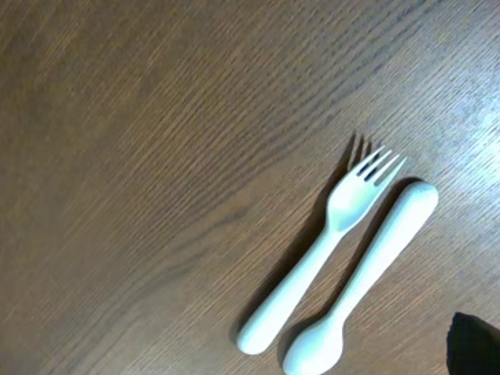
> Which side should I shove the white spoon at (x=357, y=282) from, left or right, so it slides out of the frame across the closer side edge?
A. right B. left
B. left
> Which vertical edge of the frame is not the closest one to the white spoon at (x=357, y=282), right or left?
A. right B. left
B. left
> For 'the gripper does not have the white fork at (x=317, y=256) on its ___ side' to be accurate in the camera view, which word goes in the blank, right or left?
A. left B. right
A. left
